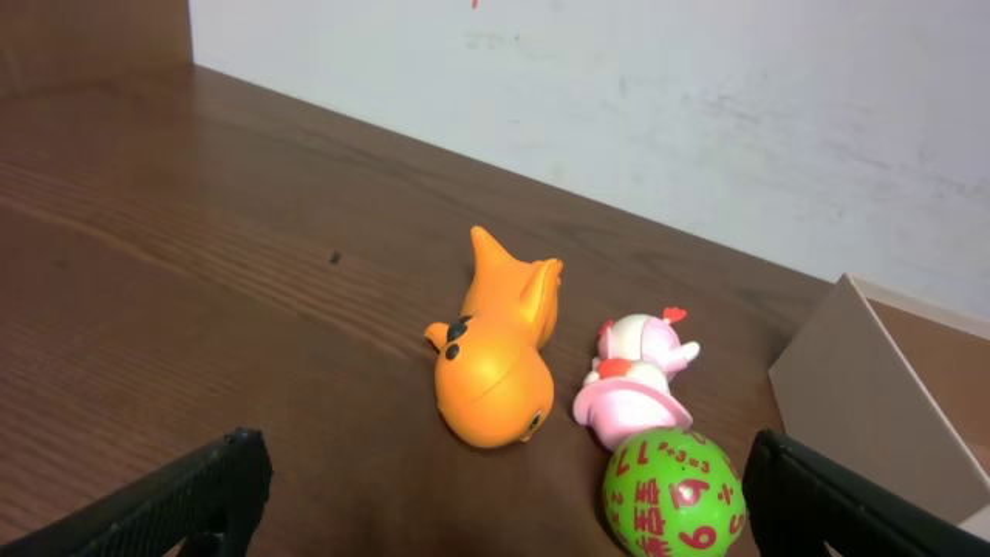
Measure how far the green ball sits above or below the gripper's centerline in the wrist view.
Target offset 10.9 cm down.
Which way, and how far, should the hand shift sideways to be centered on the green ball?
Just about 7.8 cm right.
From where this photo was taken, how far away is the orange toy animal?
25.3 cm from the camera.
